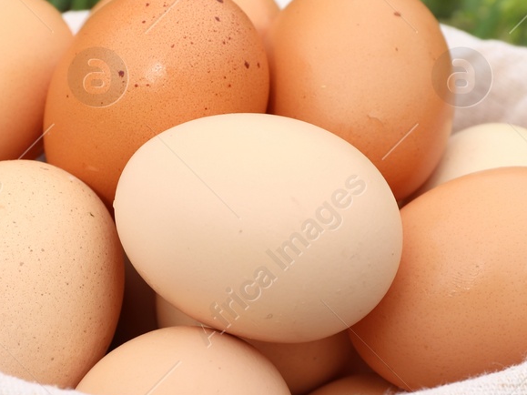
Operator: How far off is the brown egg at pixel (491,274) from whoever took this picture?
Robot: I'd say 316 mm.
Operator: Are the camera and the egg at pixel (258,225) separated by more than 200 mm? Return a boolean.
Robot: true
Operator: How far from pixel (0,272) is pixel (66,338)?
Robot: Roughly 19 mm in a straight line.
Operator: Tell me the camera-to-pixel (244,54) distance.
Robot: Roughly 338 mm.
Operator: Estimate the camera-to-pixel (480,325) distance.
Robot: 315 mm or so.
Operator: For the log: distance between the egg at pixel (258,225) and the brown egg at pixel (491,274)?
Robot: About 51 mm.
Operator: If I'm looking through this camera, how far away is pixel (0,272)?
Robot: Around 310 mm.
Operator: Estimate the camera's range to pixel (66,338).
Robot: Somewhere near 313 mm.
